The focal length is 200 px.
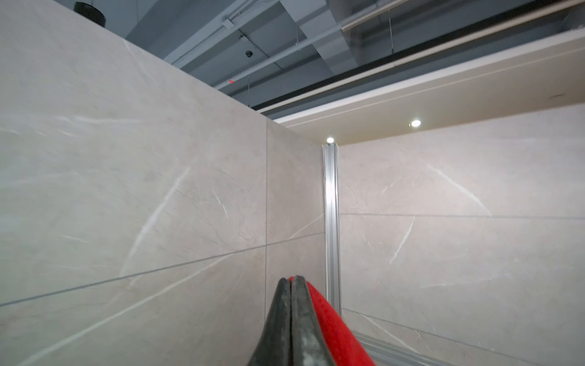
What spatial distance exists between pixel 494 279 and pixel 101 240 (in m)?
0.66

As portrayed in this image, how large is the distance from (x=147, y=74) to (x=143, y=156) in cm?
9.5

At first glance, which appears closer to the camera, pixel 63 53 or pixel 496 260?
pixel 63 53

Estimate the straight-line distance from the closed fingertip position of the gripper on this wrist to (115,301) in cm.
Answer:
22.2

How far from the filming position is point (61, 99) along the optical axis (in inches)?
7.39

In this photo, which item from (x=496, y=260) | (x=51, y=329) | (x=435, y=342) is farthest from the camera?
(x=435, y=342)

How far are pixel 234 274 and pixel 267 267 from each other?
0.268 ft

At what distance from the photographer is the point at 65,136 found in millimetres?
188

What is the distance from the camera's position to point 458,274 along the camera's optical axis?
45.3 centimetres

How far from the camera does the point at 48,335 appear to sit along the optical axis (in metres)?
0.17

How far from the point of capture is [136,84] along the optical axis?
9.41 inches

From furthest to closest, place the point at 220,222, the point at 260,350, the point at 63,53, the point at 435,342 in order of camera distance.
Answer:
the point at 435,342, the point at 220,222, the point at 63,53, the point at 260,350

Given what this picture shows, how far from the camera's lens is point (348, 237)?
59.6 centimetres

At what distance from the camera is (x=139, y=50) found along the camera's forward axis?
0.804 feet

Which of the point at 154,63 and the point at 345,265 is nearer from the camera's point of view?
the point at 154,63

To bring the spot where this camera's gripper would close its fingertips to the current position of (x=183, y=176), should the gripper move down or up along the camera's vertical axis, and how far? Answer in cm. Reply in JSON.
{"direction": "up", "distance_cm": 4.8}

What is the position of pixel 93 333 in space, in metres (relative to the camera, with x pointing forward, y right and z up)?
(0.192, -0.186, -0.139)

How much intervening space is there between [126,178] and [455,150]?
2.030ft

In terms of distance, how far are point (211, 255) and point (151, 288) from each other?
0.261 feet

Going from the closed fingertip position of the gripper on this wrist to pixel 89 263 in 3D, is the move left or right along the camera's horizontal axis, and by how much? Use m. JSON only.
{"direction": "left", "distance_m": 0.192}

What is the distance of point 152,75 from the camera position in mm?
255

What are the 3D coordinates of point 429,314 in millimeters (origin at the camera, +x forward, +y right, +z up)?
(476, 319, -306)

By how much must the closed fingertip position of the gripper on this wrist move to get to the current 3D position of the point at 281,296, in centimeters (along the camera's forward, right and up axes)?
(-1.8, -0.3, 0.8)

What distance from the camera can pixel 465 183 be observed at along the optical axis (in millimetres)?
462

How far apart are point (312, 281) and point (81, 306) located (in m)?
0.44

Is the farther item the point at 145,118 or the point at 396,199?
the point at 396,199

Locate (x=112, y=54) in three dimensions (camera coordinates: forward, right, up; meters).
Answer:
(0.223, -0.196, 0.122)
